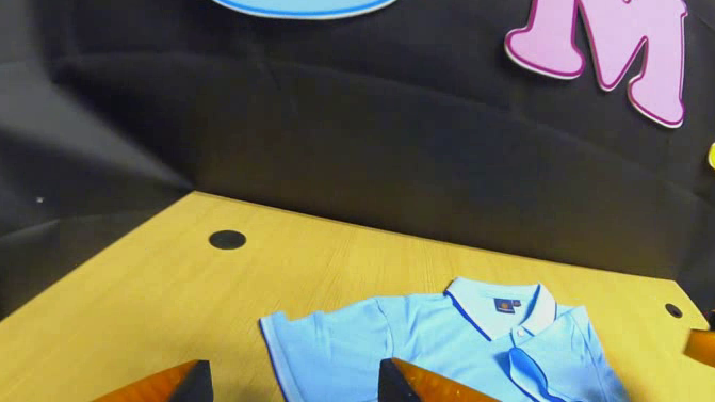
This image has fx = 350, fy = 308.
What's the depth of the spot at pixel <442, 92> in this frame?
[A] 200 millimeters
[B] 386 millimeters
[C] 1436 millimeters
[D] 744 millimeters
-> B
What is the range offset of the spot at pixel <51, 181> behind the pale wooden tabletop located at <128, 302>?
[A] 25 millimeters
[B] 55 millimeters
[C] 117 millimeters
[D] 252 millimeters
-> C
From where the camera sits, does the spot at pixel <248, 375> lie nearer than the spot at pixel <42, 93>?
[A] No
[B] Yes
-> B
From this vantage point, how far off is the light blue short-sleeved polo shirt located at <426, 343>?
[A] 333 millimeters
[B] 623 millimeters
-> A
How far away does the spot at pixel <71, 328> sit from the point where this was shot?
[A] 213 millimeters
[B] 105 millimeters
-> A
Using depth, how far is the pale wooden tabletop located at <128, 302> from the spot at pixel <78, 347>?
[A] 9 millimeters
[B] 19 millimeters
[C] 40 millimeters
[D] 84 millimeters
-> D
